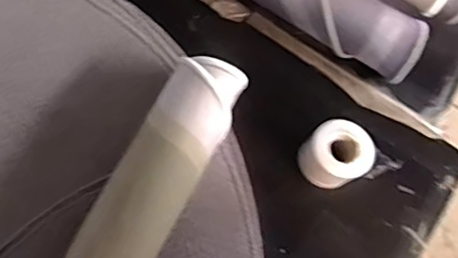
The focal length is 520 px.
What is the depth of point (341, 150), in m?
0.541
